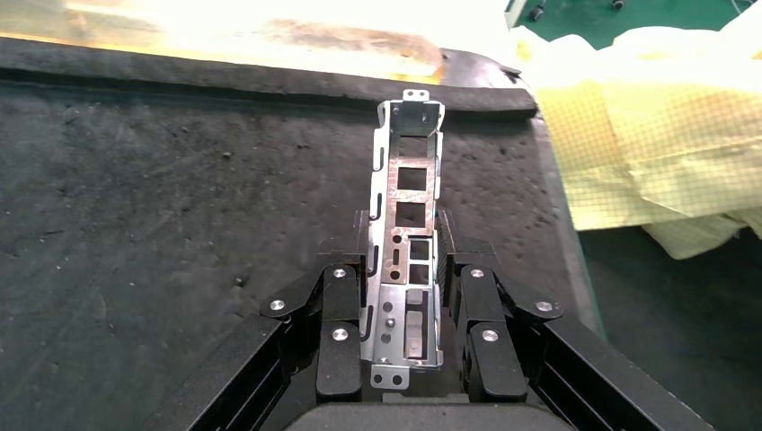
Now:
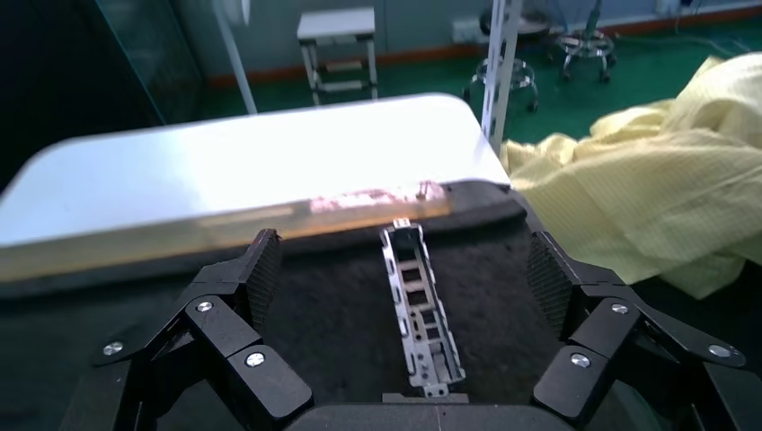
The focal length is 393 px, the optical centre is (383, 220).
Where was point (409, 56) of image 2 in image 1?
out of view
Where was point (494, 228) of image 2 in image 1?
[491, 121]
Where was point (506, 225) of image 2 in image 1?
[506, 121]
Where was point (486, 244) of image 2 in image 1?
[476, 139]
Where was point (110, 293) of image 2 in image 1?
out of view
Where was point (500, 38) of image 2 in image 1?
out of view
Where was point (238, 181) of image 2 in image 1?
out of view
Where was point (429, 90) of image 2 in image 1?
out of view
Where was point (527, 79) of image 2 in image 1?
out of view
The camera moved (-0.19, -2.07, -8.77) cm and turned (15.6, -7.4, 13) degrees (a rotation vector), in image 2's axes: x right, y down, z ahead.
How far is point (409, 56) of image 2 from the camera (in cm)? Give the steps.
In image 1: out of view, so can't triangulate
Depth by eye ~ 237.3 cm
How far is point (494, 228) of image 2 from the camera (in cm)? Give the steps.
In image 1: (491, 121)
Lens distortion: small
With the camera's turn undone = (491, 121) rotated by (-15.6, 7.4, -13) degrees = (529, 200)
Disparity in x = 529 - 494 = 35 px
Pixels from centre = 529 - 383 = 146 px
Depth = (focal length * move right - pixels from centre * move ahead) / disparity = (393 * (-0.19) - 146 * (-8.77)) / 35 = (-74.67 - (-1280.42)) / 35 = 1205.75 / 35 = 34.5 cm
